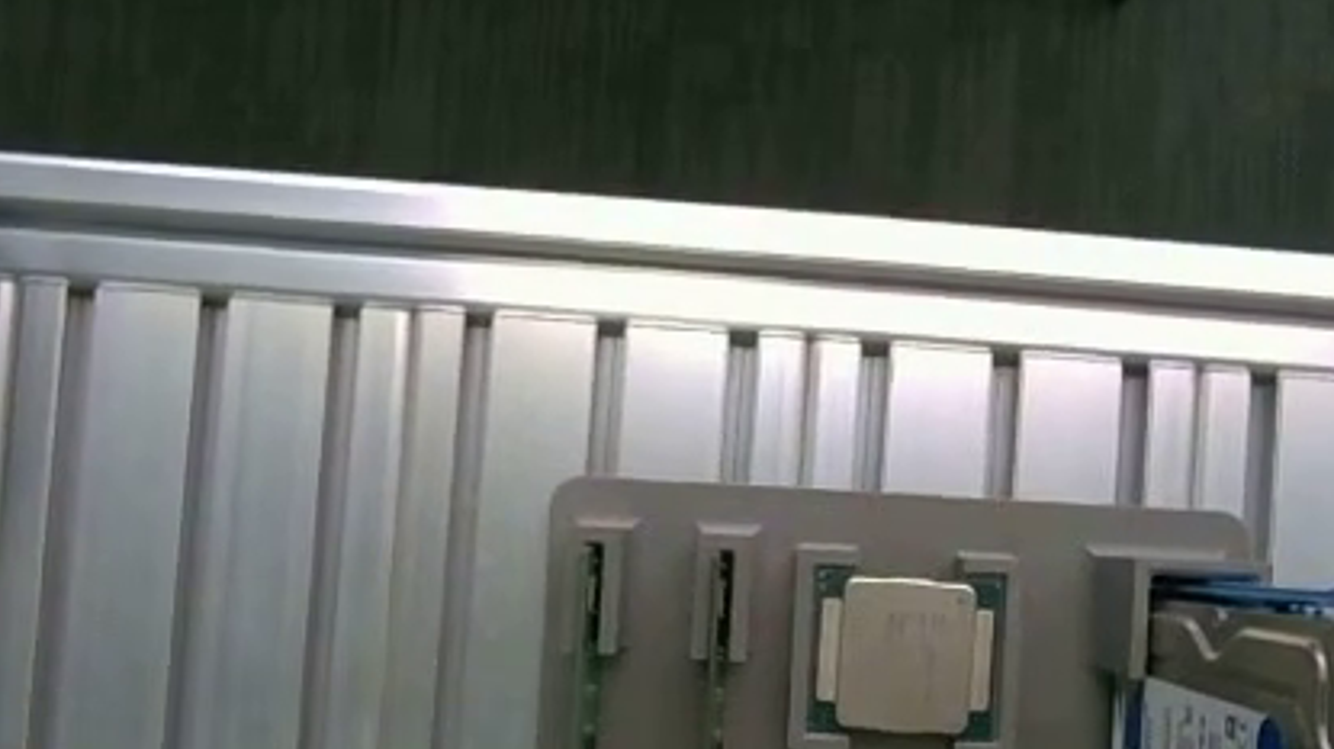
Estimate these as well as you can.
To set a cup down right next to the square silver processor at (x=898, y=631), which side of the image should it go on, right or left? Right
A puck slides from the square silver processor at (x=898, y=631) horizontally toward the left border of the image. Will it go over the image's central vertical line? Yes
